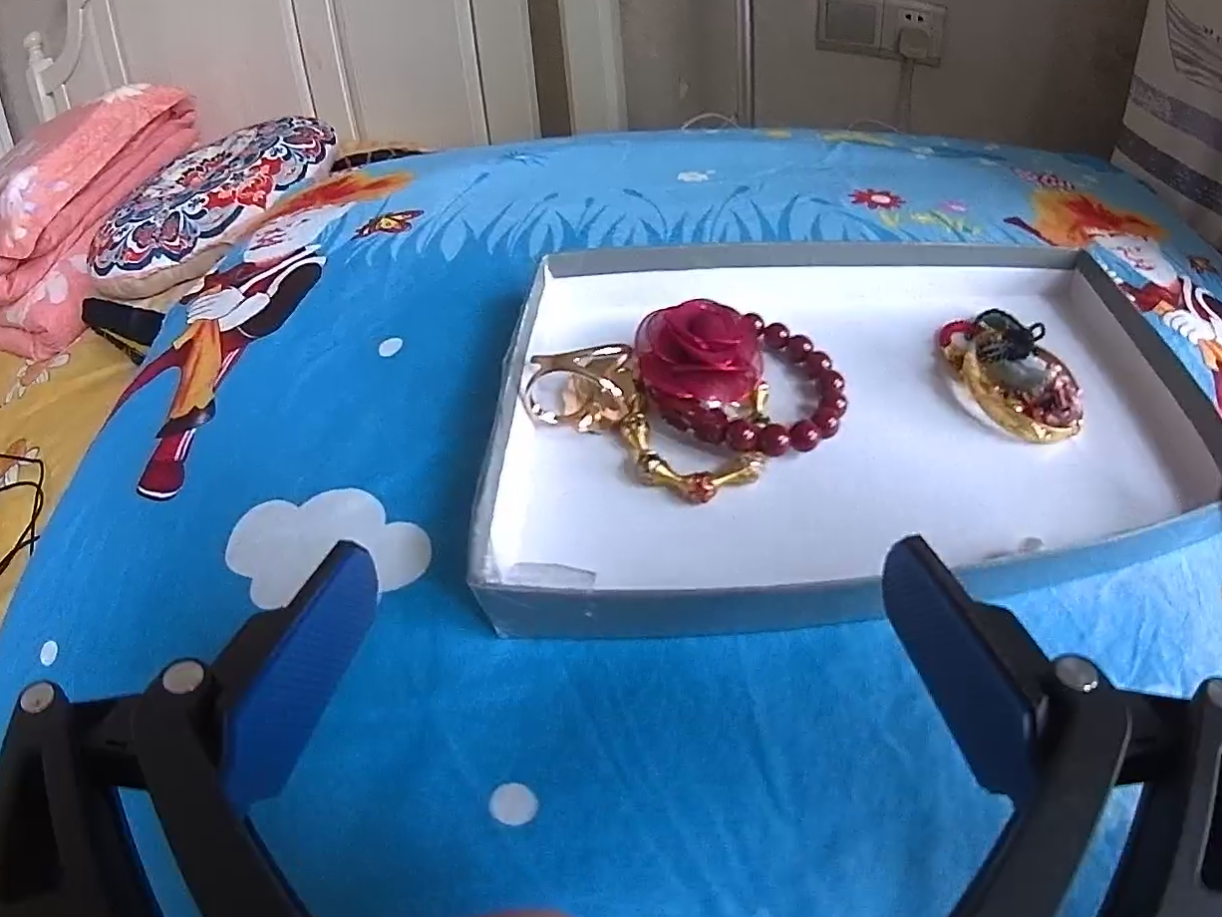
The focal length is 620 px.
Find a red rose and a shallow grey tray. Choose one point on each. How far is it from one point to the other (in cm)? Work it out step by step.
Red rose: at (700, 357), depth ≈ 22.0 cm
Shallow grey tray: at (683, 606), depth ≈ 15.5 cm
Difference in the image plane ≈ 6.8 cm
Depth difference = 22.0 − 15.5 = 6.5 cm
Distance = √(difference in the image plane² + depth difference²) = √(6.8² + 6.5²) = 9.4 cm
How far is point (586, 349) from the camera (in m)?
0.241
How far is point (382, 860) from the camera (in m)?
0.118
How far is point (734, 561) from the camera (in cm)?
18.8
